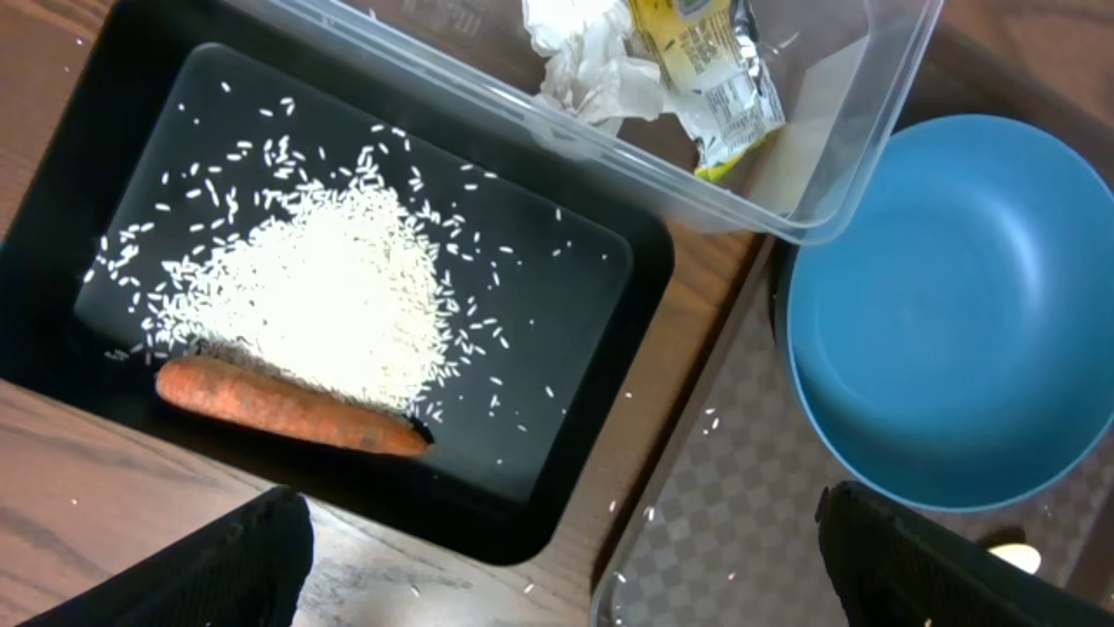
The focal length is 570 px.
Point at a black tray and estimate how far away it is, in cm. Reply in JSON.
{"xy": [477, 504], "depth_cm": 30.4}
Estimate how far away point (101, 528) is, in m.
0.283
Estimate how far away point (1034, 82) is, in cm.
33.7
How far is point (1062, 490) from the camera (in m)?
0.352
